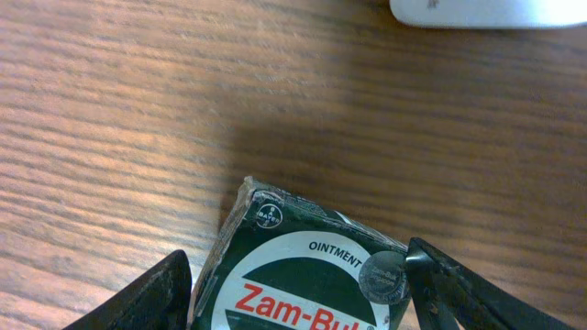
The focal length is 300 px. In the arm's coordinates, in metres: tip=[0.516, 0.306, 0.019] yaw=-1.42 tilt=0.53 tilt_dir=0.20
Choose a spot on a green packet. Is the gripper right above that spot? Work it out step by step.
Green packet: pixel (303, 270)
Where the gripper would land: (290, 273)
Offset right in the picture ≈ 0.004 m
Offset up in the picture ≈ 0.004 m
Picture right, in the arm's axes = (cos(yaw), sin(yaw)) = (cos(-1.42), sin(-1.42)) = (0.150, -0.989)
Picture up, in the arm's axes = (-sin(yaw), cos(yaw)) = (0.989, 0.150)
Move = offset right · picture right + offset up · picture up = 0.004 · (0.150, -0.989) + 0.004 · (0.989, 0.150) = (0.005, -0.003) m
New position = tip + move = (0.516, 0.306) + (0.005, -0.003) = (0.521, 0.303) m
Distance to move = √(0.005² + (-0.003)²) = 0.006 m
Lined up (within 0.02 m)? 0.006 < 0.02, so yes
